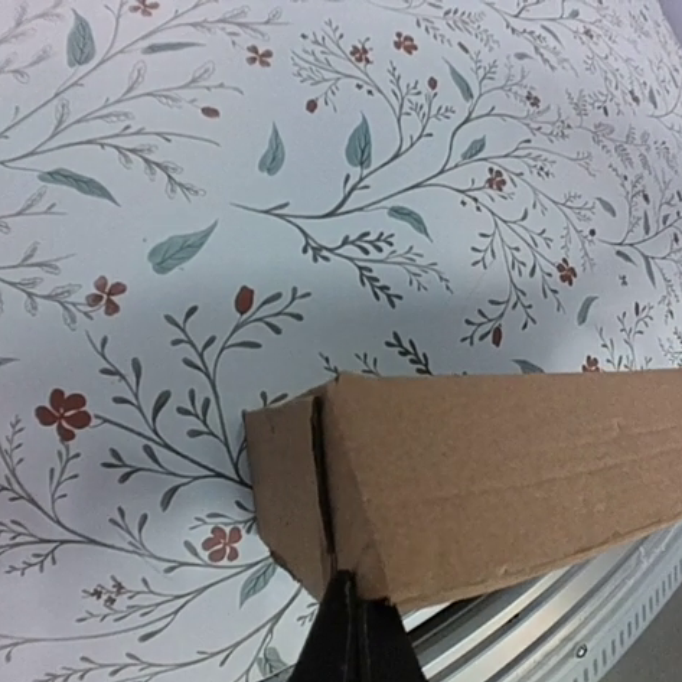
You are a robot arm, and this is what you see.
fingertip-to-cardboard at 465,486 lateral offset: right by 2 cm
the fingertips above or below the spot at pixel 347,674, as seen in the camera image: above
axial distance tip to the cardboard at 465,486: 1 cm
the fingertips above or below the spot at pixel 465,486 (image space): below
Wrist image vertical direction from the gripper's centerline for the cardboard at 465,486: up
